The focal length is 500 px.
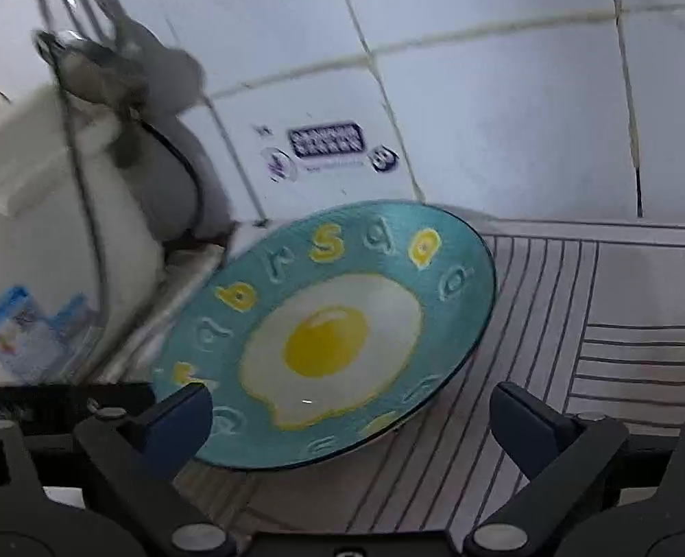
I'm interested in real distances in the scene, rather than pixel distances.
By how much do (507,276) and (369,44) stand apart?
165 mm

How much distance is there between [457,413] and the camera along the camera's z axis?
0.223m

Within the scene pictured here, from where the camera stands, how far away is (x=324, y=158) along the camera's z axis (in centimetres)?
37.3

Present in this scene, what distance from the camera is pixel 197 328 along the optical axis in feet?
1.057

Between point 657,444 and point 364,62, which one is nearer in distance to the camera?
point 657,444

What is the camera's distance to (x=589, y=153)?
0.275 metres

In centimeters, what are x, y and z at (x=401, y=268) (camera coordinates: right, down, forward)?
(3.7, -0.6, 31.6)

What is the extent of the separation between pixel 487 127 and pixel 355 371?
168 mm

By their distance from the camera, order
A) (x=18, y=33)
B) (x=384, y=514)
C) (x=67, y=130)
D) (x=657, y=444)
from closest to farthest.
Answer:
(x=657, y=444)
(x=384, y=514)
(x=67, y=130)
(x=18, y=33)

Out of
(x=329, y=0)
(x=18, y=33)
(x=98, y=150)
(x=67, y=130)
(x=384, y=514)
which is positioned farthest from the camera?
(x=18, y=33)

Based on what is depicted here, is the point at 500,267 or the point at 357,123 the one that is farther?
the point at 357,123

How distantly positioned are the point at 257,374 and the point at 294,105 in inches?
7.55

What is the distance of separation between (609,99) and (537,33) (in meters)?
0.055

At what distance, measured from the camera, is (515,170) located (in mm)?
307

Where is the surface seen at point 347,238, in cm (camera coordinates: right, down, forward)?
(0.3, -2.7, 34.6)

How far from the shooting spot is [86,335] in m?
0.350

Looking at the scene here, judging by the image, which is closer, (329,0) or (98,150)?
(329,0)

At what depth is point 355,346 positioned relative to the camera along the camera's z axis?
28.0 centimetres

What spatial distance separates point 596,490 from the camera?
69 mm

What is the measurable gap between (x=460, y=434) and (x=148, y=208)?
365mm

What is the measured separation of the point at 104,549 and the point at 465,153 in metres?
0.309

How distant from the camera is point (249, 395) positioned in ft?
0.916

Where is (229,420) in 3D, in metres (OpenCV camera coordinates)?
(-0.061, 0.077, 0.264)
